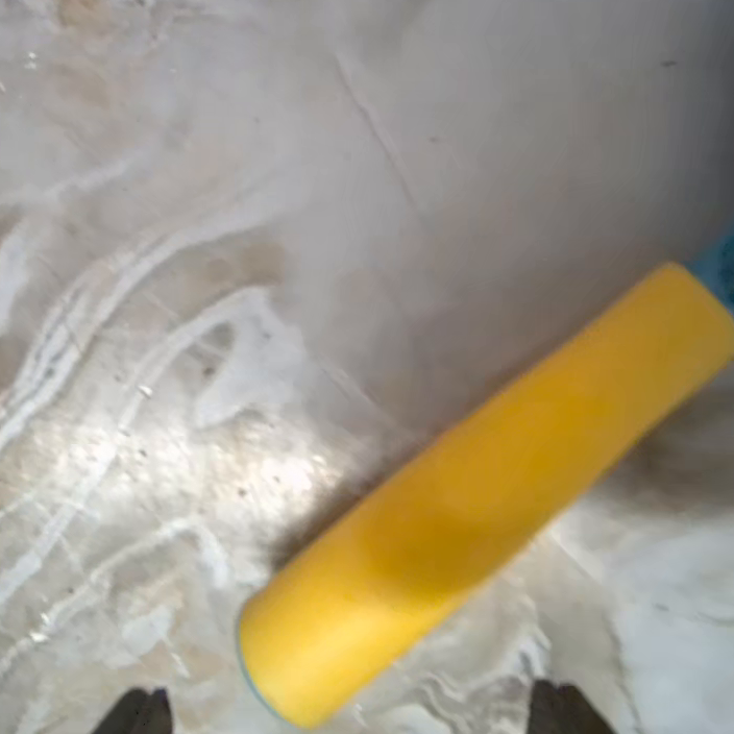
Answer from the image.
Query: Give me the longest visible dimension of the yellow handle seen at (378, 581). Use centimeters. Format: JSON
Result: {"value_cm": 10.0}
